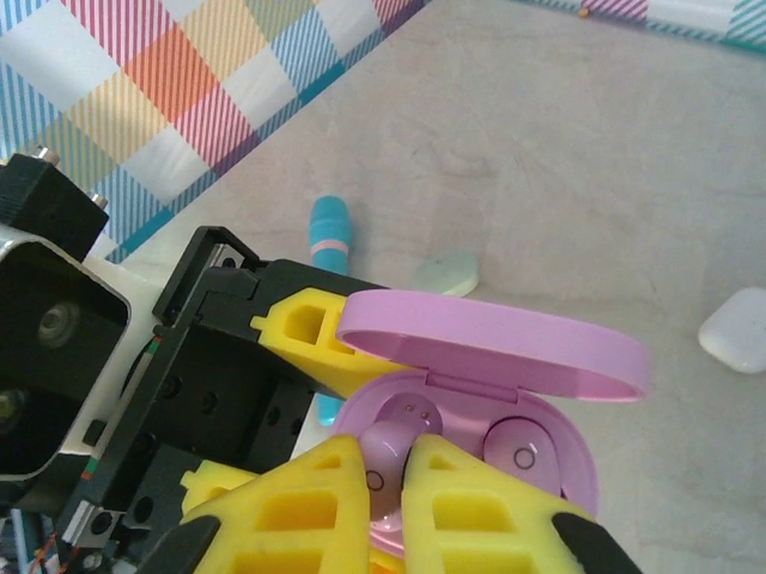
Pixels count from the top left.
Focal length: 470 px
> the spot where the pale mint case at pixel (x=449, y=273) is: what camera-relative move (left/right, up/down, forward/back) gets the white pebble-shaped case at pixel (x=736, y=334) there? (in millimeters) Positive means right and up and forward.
[-177, 44, 99]
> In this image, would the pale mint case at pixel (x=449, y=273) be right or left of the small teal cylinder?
right
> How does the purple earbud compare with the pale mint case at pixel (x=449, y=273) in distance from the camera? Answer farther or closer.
closer
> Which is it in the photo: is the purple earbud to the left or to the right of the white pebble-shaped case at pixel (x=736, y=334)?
left
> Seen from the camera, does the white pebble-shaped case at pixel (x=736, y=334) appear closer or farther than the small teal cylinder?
closer
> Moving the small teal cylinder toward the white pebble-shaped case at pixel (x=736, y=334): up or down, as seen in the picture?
down
